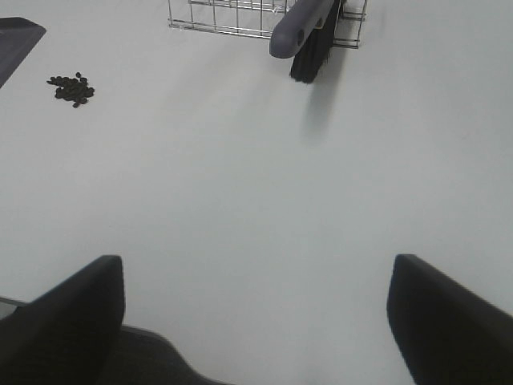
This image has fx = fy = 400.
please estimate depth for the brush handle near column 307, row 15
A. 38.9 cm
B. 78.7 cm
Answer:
A
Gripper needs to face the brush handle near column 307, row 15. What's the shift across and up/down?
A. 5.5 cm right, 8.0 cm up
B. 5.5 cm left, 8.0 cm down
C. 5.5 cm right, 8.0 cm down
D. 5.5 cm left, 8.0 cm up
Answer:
A
